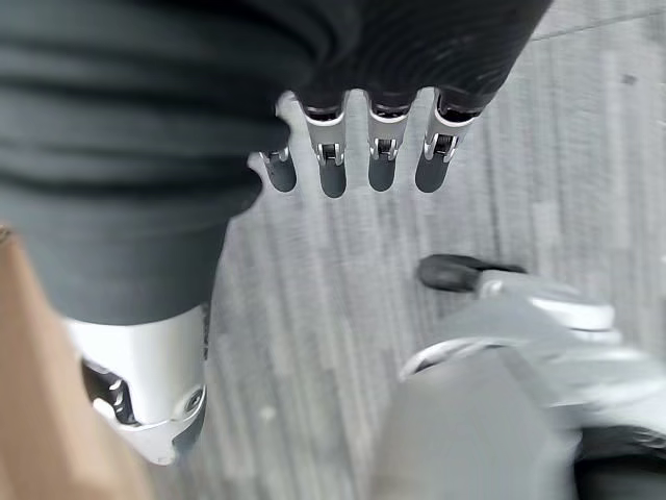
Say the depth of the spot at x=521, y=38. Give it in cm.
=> The camera is 7.3cm from the spot at x=521, y=38.
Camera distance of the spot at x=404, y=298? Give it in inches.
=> The depth is 23.0in.
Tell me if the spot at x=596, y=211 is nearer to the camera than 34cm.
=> no
